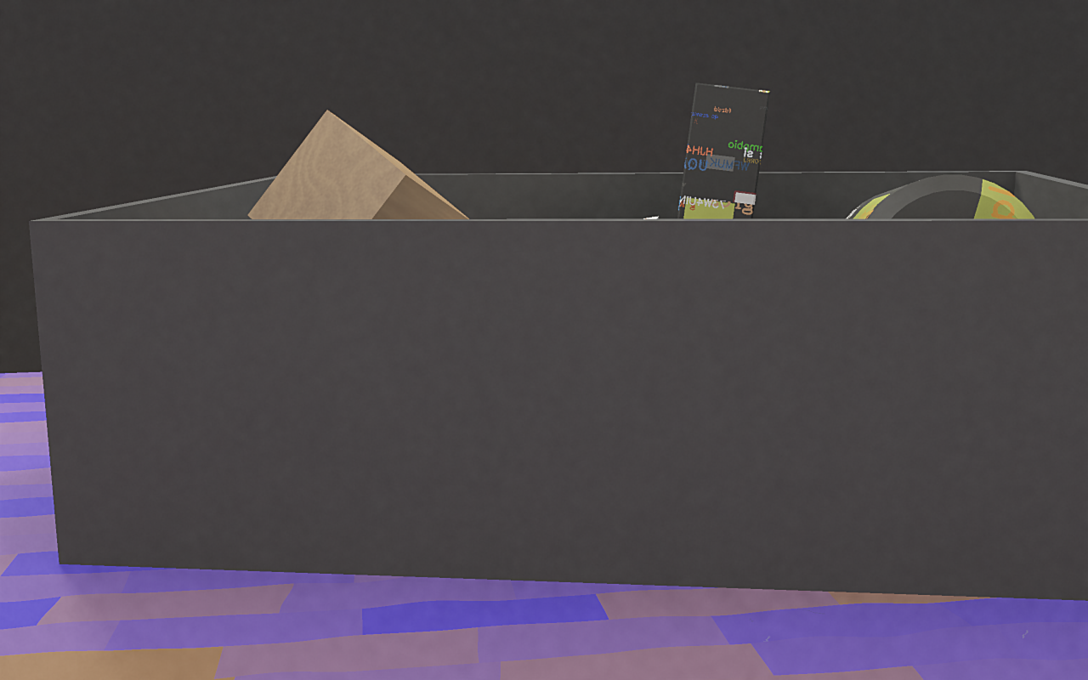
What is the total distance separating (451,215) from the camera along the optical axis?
0.47 meters

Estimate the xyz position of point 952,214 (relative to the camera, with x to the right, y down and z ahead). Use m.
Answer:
(0.150, -0.046, 0.464)

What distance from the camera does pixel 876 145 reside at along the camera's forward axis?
115.2 centimetres

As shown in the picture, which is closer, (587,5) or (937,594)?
(937,594)

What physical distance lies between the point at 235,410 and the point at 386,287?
0.07 meters

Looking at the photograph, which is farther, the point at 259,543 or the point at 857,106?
the point at 857,106

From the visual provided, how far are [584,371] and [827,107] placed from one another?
0.80m

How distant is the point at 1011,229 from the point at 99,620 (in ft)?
1.00

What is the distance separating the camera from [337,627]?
386mm

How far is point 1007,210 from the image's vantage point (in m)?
0.46

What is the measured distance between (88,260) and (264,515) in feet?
0.34

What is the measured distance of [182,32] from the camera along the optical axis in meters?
1.06

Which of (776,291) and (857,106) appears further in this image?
(857,106)

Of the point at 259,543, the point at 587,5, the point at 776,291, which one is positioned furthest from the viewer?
the point at 587,5

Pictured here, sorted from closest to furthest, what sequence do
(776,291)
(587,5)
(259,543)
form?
(776,291)
(259,543)
(587,5)

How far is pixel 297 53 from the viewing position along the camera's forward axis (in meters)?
1.08

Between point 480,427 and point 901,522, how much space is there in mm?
138

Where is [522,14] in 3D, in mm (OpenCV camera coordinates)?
(-19, -281, 1092)

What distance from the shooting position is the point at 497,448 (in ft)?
1.36

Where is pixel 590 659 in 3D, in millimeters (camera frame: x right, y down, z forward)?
(13, 91, 362)

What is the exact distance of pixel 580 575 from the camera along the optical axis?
419 millimetres

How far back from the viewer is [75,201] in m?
1.08

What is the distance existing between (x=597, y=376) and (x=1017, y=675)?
0.15 metres
